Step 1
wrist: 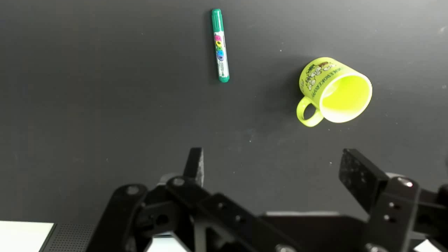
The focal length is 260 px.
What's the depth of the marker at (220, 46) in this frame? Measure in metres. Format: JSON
{"estimate_m": 0.42}
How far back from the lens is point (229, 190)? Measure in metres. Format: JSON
{"estimate_m": 0.61}
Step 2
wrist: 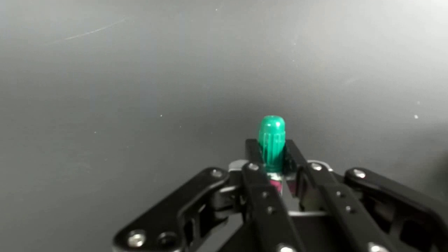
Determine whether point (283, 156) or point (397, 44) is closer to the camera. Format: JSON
{"estimate": "point (283, 156)"}
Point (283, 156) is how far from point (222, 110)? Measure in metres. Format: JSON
{"estimate_m": 0.10}
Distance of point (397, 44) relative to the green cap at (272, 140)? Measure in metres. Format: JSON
{"estimate_m": 0.16}
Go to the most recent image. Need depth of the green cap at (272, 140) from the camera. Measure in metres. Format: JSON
{"estimate_m": 0.16}
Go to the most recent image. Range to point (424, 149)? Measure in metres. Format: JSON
{"estimate_m": 0.24}
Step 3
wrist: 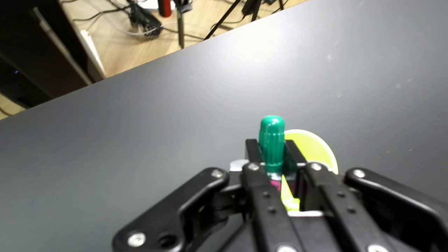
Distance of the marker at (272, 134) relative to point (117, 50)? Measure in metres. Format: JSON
{"estimate_m": 1.30}
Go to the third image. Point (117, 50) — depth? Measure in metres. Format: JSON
{"estimate_m": 1.27}
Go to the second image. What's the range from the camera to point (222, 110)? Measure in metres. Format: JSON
{"estimate_m": 0.25}
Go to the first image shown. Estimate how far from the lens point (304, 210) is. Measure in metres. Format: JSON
{"estimate_m": 0.69}
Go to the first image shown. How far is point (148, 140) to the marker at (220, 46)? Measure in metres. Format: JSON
{"estimate_m": 0.24}
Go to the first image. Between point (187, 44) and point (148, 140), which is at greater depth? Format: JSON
{"estimate": "point (148, 140)"}
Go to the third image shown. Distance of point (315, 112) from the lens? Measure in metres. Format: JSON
{"estimate_m": 0.41}
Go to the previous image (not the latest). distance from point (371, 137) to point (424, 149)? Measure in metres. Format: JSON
{"estimate_m": 0.05}
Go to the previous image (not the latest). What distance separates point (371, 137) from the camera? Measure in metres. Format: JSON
{"estimate_m": 0.24}
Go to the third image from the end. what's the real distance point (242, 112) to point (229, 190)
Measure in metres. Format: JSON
{"estimate_m": 0.21}
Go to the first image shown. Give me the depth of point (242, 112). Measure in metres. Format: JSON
{"estimate_m": 0.51}
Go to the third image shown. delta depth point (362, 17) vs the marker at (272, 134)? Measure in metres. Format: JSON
{"estimate_m": 0.33}
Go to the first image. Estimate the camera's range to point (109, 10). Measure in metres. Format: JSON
{"estimate_m": 0.40}
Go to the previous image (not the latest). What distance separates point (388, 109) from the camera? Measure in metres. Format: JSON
{"estimate_m": 0.24}
